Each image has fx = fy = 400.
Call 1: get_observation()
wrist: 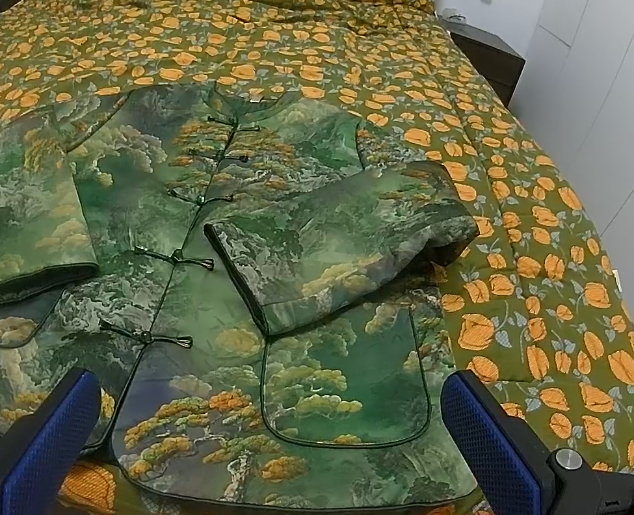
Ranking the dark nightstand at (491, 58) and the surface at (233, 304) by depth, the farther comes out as the dark nightstand at (491, 58).
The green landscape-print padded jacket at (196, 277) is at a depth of 37.6cm.
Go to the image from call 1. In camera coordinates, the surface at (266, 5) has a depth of 124.7cm.
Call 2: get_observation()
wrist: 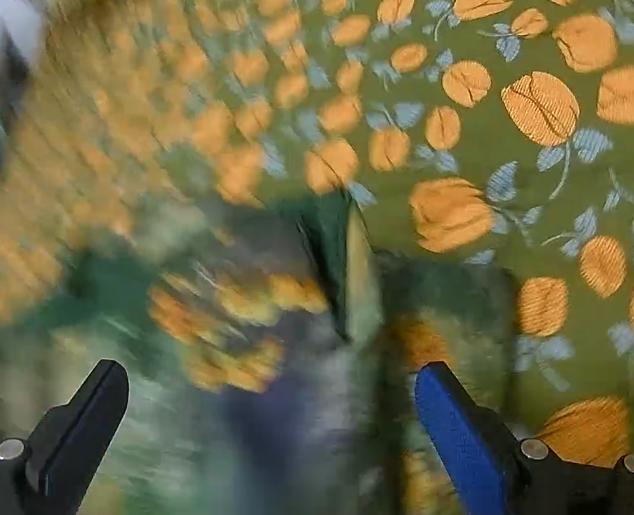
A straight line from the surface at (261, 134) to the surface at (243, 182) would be 4.8cm long.
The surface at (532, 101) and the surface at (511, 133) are 2.8cm apart.
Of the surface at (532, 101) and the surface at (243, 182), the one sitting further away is the surface at (243, 182).
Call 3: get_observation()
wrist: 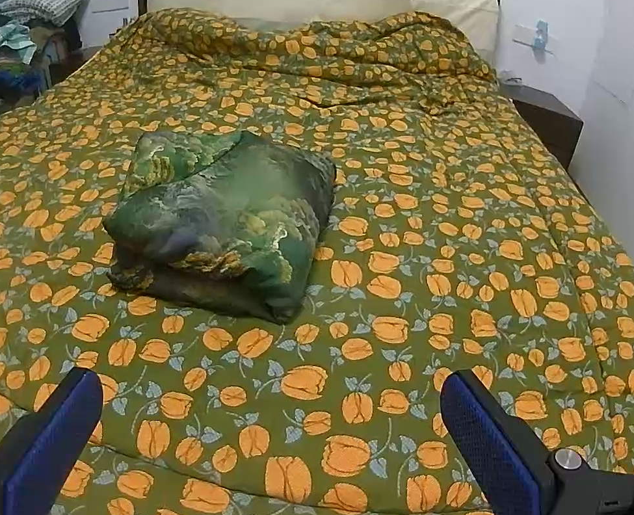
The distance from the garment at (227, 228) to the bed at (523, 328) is 45.4cm.
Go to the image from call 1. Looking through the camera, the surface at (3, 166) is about 35.7cm away.
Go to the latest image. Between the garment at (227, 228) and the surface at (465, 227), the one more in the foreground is the garment at (227, 228).
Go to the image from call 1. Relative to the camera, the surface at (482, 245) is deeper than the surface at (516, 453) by 44.7cm.
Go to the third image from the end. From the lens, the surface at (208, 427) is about 27.0cm away.
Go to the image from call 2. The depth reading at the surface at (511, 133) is 21.8cm.
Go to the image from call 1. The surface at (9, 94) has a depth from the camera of 57.7cm.
